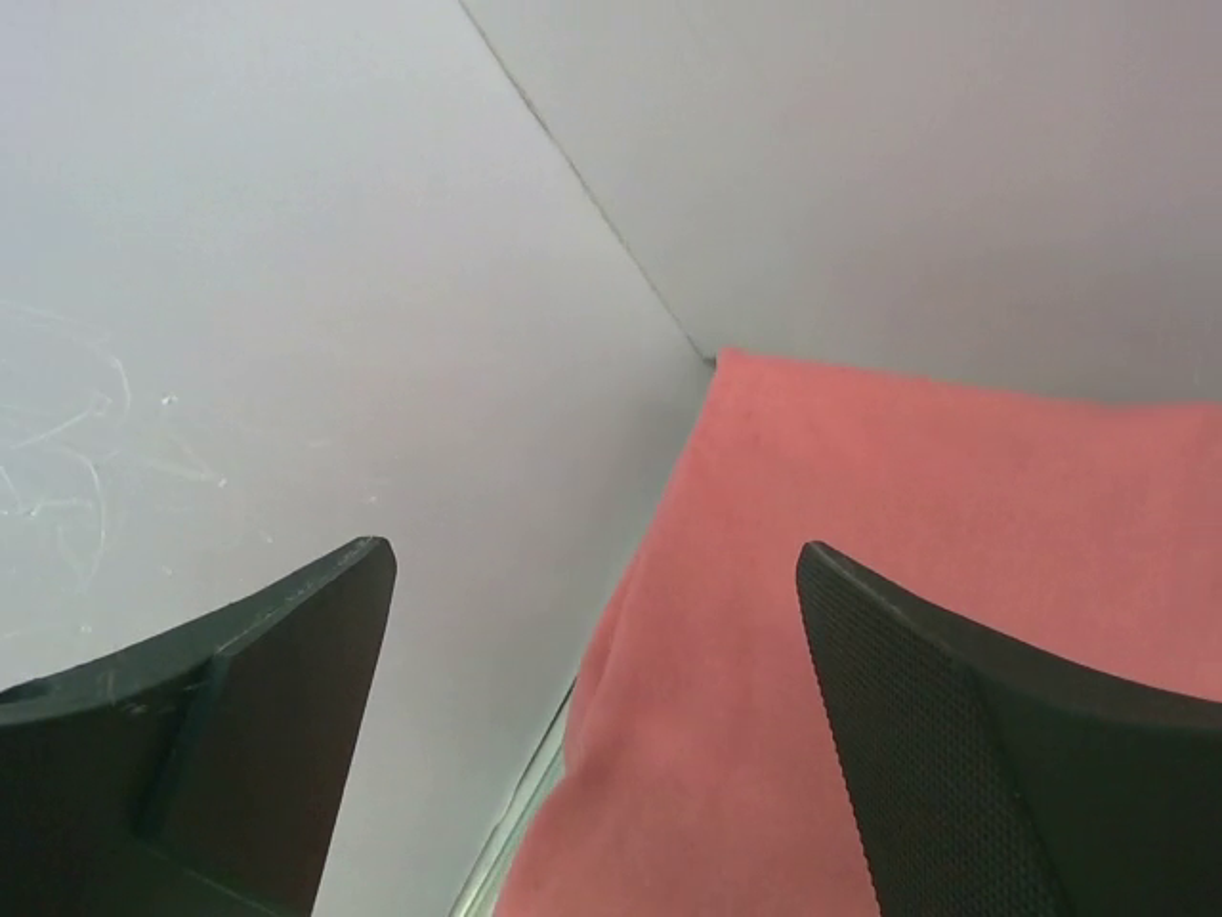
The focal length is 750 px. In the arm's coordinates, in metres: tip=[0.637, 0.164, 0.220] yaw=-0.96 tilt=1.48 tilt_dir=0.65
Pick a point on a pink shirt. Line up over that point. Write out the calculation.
Pink shirt: at (764, 660)
Where the gripper would land: (766, 717)
Gap right in the image ≈ 0.002 m
Gap up in the image ≈ 0.018 m
Image right, in the arm's axes = (cos(yaw), sin(yaw)) = (cos(-0.96), sin(-0.96)) = (0.574, -0.819)
Image up, in the arm's axes = (-sin(yaw), cos(yaw)) = (0.819, 0.574)
Move = gap right * image right + gap up * image up = 0.002 * (0.574, -0.819) + 0.018 * (0.819, 0.574) = (0.016, 0.009) m
New position = tip + move = (0.637, 0.164) + (0.016, 0.009) = (0.653, 0.173) m
Distance to move = sqrt(0.016^2 + 0.009^2) = 0.018 m
Already lined up (within 0.02 m)? 0.018 < 0.02, so yes
